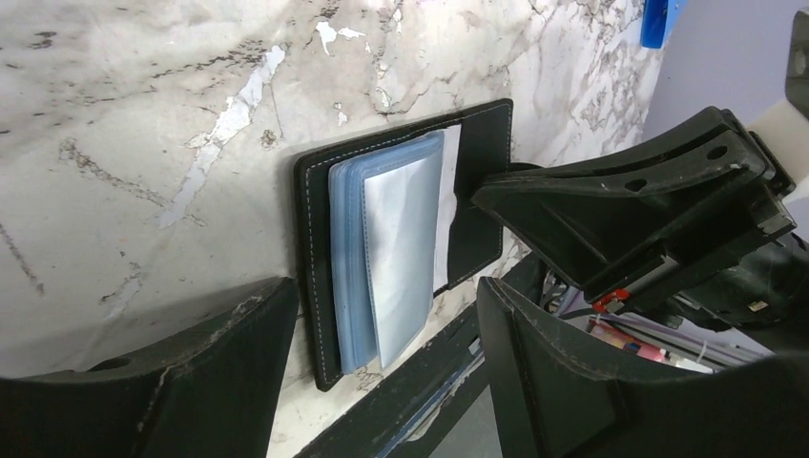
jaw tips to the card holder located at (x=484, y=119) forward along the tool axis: 10.2 centimeters
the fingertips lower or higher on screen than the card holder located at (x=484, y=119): Lower
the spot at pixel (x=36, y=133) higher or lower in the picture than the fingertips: Higher
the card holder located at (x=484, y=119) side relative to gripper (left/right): Right
